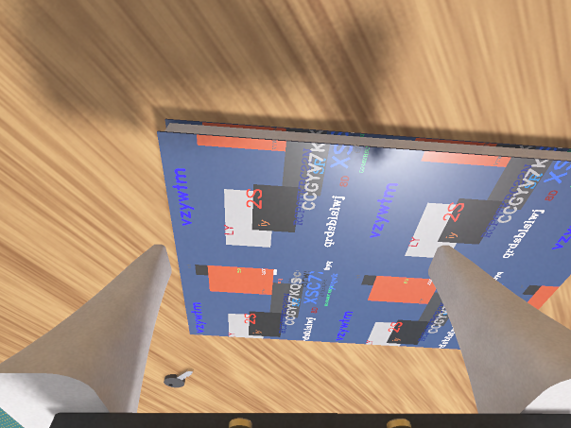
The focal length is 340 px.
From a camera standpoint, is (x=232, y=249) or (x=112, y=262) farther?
(x=112, y=262)

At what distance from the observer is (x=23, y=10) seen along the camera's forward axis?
134 mm

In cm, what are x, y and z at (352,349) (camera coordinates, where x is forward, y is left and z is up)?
(28.4, -5.6, -11.3)

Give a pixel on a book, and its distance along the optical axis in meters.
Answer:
(368, 227), 0.184 meters

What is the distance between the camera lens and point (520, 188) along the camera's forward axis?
0.169 metres

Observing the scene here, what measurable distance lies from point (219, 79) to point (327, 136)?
0.055m

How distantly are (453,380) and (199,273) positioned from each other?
0.862ft

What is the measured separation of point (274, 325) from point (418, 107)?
0.165m

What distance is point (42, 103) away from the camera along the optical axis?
0.156 m

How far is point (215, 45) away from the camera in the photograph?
5.62 inches

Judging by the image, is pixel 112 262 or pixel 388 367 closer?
pixel 112 262

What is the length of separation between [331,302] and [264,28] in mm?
161

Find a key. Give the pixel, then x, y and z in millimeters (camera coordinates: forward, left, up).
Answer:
[177,379], at (310, 101, -154)

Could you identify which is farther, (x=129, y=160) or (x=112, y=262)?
(x=112, y=262)

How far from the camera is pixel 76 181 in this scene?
182 mm

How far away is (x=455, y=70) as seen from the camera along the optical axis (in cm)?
15.0

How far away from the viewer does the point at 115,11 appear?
13.5 cm

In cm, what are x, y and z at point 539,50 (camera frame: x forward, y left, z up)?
(14.6, -10.3, 6.6)

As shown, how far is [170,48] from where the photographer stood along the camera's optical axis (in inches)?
5.64
